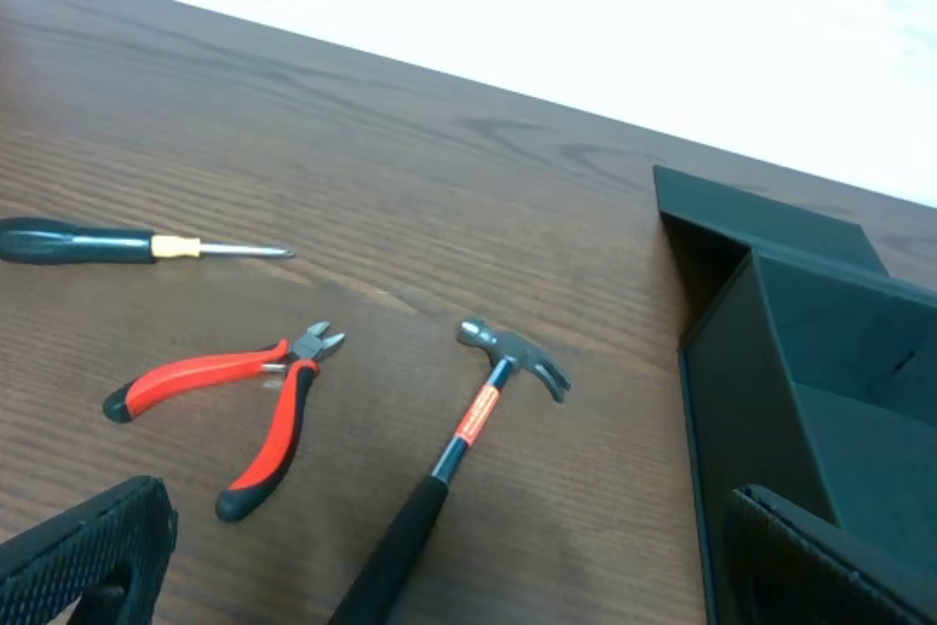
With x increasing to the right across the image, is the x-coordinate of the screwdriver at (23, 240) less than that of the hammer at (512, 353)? yes
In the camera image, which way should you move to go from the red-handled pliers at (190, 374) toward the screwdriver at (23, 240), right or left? left
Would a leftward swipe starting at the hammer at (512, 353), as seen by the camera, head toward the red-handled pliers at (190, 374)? yes
